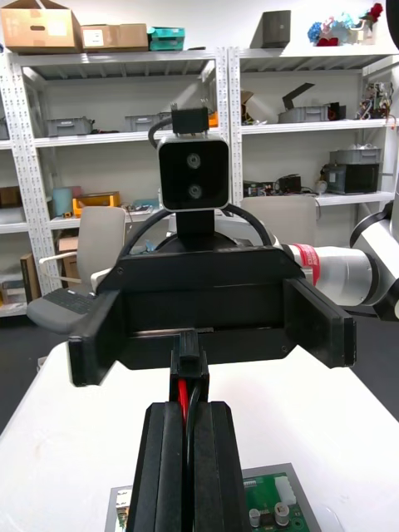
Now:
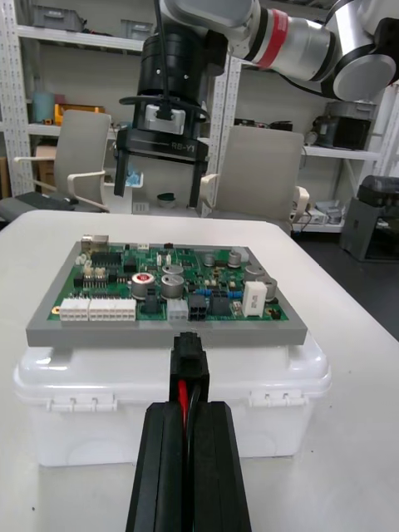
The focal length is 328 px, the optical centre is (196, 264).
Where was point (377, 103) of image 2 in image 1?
[382, 147]
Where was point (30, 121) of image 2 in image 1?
[51, 217]
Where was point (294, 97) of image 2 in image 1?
[297, 151]
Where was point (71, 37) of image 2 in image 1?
[82, 140]
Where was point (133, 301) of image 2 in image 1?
out of view
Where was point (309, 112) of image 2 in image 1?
[315, 162]
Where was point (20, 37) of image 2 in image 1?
[37, 148]
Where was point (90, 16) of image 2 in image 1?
[97, 116]
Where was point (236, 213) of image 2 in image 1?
hidden
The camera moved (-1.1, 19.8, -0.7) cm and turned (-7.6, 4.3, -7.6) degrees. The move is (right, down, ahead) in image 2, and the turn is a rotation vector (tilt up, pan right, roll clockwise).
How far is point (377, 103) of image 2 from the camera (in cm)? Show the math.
Match in image 1: (382, 147)
Lens distortion: small
With the camera's turn undone = (382, 147) rotated by (7.6, -4.3, 7.6) degrees = (376, 126)
Parallax in y = 126 - 103 = 23 px
Pixels from centre = 126 - 264 = -138 px
Depth = (focal length × move down - pixels from centre × move ahead) / parallax = (328 × 19.8 - (-138) × (-0.7)) / 23 = (6494.4 - 96.6) / 23 = 6397.8 / 23 = 278.2 cm
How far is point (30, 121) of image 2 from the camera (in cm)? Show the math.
Match in image 1: (51, 217)
Lens distortion: small
With the camera's turn undone = (51, 217) rotated by (7.6, -4.3, 7.6) degrees = (26, 147)
Parallax in y = 147 - 121 = 26 px
Pixels from centre = 147 - 264 = -117 px
Depth = (focal length × move down - pixels from centre × move ahead) / parallax = (328 × 19.8 - (-117) × (-0.7)) / 26 = (6494.4 - 81.9) / 26 = 6412.5 / 26 = 246.6 cm
